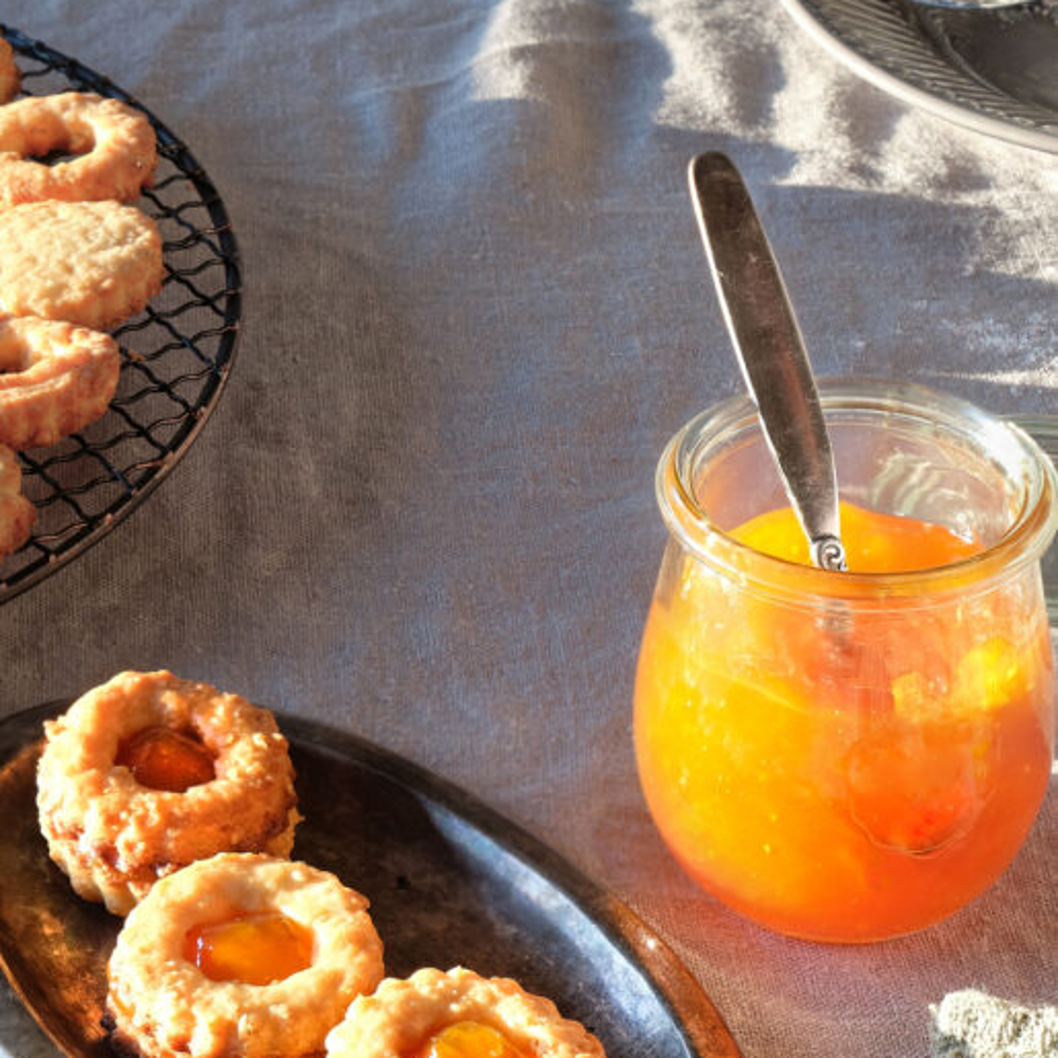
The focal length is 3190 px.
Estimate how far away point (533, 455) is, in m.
0.679
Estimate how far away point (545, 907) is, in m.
0.563
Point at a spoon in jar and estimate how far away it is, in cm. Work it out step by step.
Pixel: (769, 352)
Edge pixels: (709, 155), (835, 565)
Size in the image = √((835 - 709)² + (565 - 155)²) = 429 px
Actual size ≈ 7.6 cm
Depth = focal length × actual size / size in the image = 3190 × 7.6 / 429 = 56.5 cm
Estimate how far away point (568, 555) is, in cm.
65.5
